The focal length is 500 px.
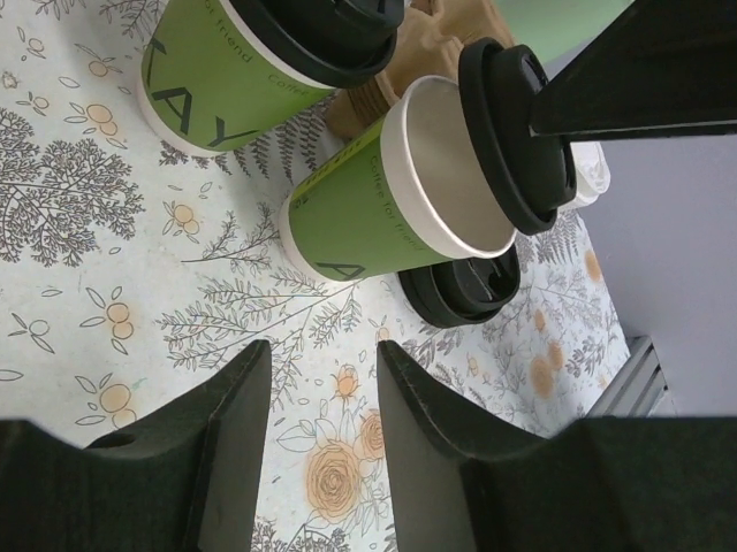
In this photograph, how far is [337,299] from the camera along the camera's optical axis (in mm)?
306

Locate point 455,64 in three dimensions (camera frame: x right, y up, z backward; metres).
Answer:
(0.059, 0.146, -0.347)

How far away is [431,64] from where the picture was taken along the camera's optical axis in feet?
1.14

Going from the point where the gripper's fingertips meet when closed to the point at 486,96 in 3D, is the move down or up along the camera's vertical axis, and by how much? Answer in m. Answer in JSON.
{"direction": "up", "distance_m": 0.090}

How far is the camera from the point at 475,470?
5.0 centimetres

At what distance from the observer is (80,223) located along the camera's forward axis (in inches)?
8.18

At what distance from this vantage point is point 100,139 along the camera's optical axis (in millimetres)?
223

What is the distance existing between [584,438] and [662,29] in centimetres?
17.6

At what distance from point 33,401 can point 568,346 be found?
47.3cm

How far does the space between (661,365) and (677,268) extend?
0.457 ft

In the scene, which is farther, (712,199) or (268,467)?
(712,199)

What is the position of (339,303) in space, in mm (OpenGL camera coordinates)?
(-19, -17, -306)

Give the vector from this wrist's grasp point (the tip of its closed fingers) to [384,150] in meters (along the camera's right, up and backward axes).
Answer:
(0.019, 0.074, -0.065)

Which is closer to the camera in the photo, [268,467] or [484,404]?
[268,467]

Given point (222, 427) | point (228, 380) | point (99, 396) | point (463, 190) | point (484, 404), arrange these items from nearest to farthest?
point (222, 427) → point (228, 380) → point (99, 396) → point (463, 190) → point (484, 404)

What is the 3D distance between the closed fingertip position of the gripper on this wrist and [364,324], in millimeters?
169

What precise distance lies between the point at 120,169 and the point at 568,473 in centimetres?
24.0

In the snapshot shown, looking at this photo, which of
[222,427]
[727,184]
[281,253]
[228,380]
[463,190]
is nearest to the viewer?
[222,427]

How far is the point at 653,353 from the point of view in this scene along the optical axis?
0.69 meters

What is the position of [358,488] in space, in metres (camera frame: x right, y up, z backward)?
(-0.006, -0.122, -0.282)

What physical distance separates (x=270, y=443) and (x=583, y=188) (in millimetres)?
410

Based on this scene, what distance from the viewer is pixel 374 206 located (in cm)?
22.3

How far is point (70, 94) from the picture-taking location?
8.58 inches

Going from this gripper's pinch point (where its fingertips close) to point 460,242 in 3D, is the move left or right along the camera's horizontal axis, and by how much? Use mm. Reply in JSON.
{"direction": "right", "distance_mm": 51}

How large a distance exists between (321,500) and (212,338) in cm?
10.6

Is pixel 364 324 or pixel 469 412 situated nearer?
pixel 469 412

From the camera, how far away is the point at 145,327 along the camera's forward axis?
0.22 m
